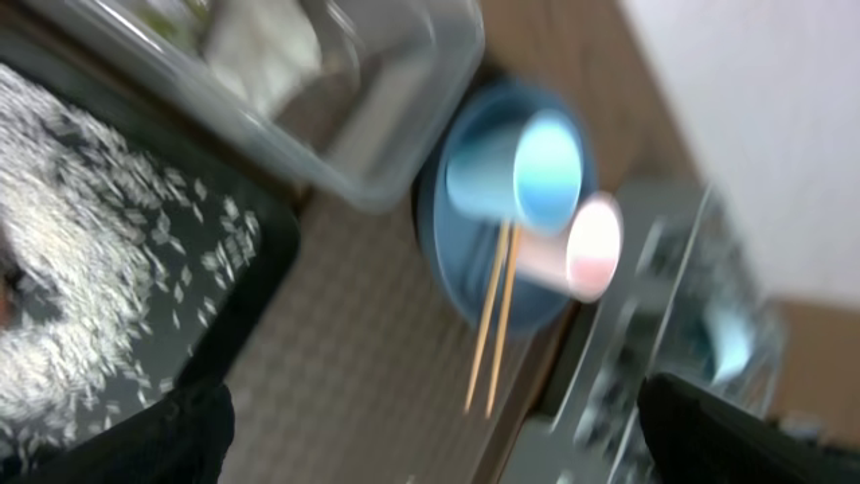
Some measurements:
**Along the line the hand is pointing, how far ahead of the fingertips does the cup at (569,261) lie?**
9.7 in.

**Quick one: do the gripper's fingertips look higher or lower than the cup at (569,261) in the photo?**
Lower.

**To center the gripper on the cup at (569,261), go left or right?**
Right.

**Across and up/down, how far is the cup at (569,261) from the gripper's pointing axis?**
Right by 4.4 in and down by 4.0 in.

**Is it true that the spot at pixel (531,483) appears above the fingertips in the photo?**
No.

